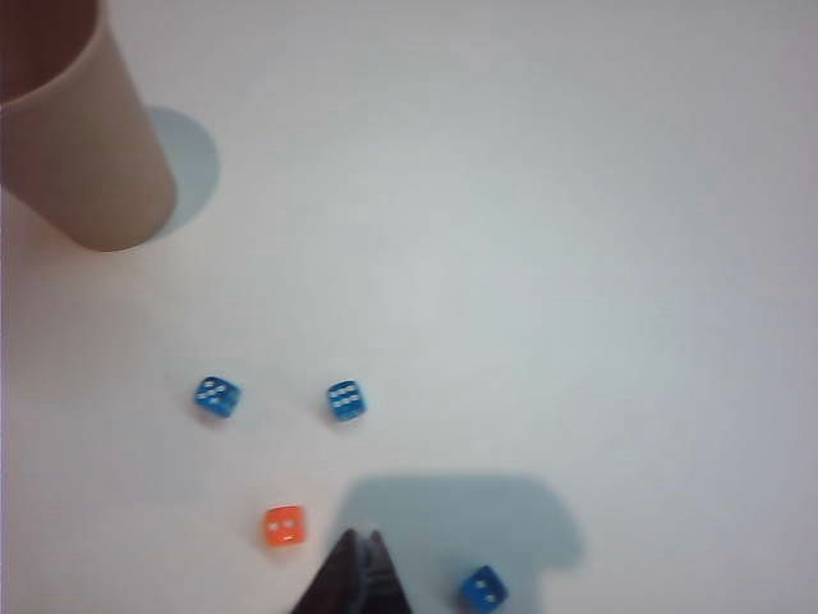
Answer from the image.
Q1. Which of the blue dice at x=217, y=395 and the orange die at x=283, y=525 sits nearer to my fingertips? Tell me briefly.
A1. The orange die sits closer.

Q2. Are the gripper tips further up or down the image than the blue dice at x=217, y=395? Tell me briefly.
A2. The gripper tips are further down in the image.

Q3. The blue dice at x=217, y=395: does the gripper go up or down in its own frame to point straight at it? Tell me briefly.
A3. Move the gripper down.

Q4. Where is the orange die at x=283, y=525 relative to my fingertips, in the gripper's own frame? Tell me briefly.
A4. Go 3.7 cm left, 8.3 cm down and 6.5 cm forward.

